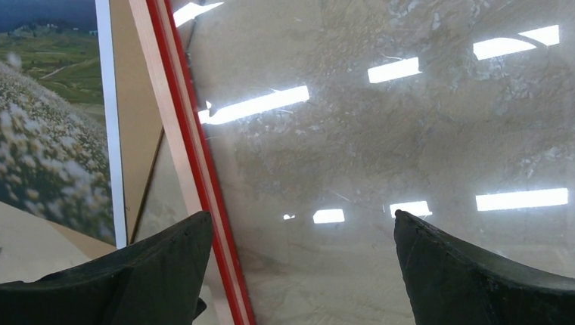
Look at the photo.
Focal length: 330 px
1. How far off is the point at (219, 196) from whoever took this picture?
27.9 cm.
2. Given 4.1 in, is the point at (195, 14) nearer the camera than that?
No.
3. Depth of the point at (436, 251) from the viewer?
9.7 cm.
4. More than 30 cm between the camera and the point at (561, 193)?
No.
